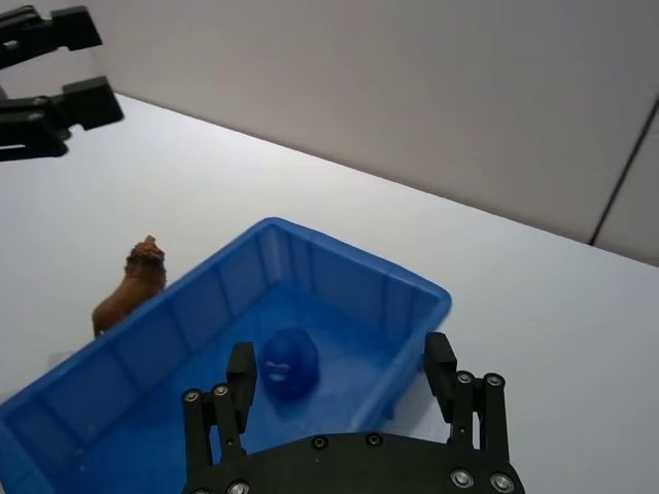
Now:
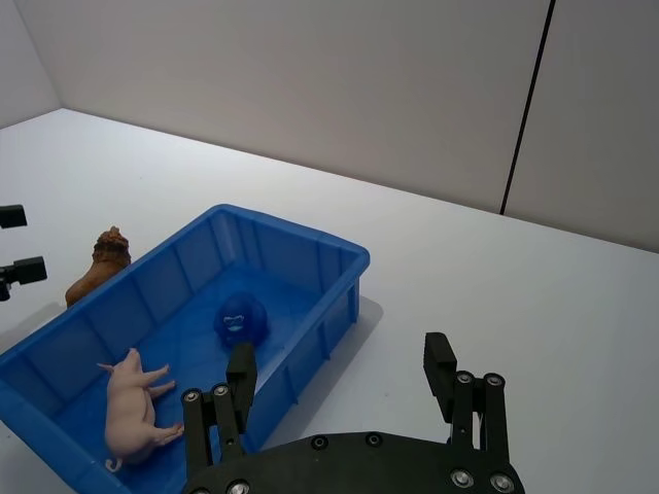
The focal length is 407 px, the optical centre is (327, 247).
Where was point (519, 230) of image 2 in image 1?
[617, 267]
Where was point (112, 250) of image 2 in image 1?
[146, 265]
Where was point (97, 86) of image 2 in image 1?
[140, 69]
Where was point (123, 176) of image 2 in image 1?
[162, 169]
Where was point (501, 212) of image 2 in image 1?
[592, 242]
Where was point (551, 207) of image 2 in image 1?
out of view
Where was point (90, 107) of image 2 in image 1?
[132, 90]
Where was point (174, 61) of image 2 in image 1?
[224, 45]
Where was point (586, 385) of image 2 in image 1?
out of view
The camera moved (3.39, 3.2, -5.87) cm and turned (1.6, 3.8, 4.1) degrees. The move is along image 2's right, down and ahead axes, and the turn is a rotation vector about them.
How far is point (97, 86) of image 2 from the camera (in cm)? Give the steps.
Same point in image 1: (140, 69)
Lens distortion: small
With the camera's turn undone = (140, 69) rotated by (-1.6, -3.8, -4.1) degrees = (96, 92)
Disparity in y = 92 - 86 = 6 px, too small to triangulate
Depth ~ 77.9 cm
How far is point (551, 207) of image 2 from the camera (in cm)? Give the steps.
Same point in image 1: out of view, so can't triangulate
Depth ~ 46.4 cm
